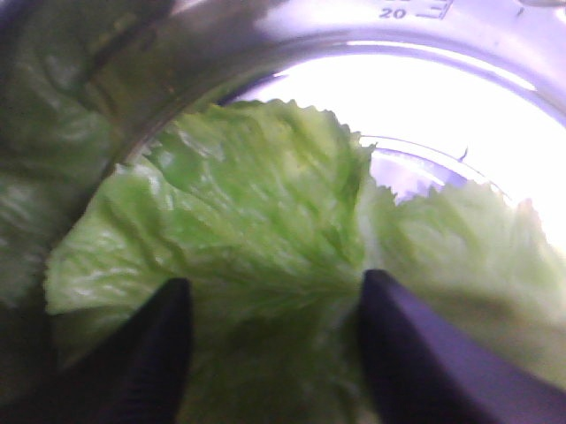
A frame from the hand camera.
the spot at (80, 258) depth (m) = 0.12
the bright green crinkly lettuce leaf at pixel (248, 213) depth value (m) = 0.12
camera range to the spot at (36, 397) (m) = 0.07
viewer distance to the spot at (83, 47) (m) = 0.11
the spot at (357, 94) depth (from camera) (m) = 0.15
